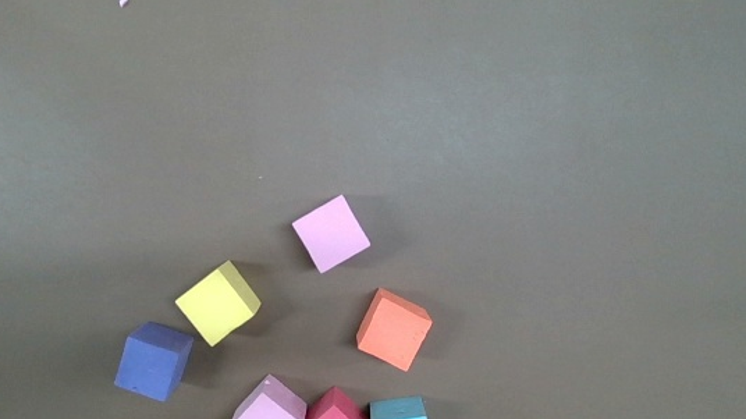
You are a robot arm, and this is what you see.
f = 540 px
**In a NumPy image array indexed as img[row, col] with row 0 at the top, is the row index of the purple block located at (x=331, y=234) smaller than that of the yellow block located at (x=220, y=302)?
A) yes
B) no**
A) yes

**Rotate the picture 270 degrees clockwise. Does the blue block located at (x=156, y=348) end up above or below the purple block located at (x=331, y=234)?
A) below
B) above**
A) below

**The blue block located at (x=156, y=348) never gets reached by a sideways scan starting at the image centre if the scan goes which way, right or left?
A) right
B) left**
A) right

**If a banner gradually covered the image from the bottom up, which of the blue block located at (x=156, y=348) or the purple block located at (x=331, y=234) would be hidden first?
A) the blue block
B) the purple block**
A) the blue block

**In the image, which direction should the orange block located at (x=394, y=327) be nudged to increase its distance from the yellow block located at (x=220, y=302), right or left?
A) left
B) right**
B) right

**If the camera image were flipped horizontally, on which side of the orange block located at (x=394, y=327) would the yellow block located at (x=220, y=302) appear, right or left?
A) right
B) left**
A) right

